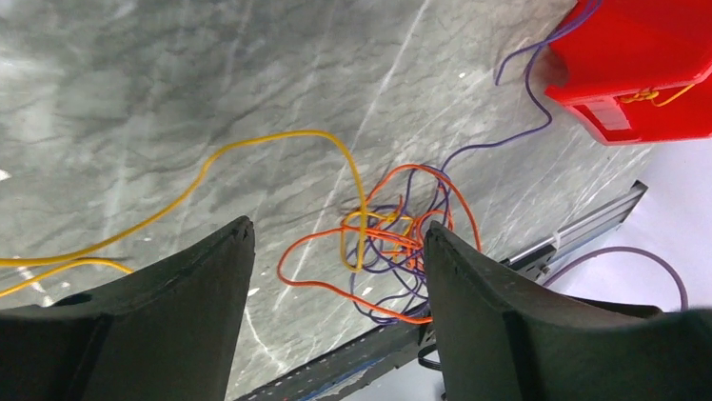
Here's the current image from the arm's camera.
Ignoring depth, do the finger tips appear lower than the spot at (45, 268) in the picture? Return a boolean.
False.

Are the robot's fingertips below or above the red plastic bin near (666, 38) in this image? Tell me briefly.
In the image, the robot's fingertips are below the red plastic bin near (666, 38).

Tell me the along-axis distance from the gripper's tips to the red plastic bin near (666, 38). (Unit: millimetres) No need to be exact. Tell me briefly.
94 mm or so.

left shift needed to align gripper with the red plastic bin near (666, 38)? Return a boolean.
false

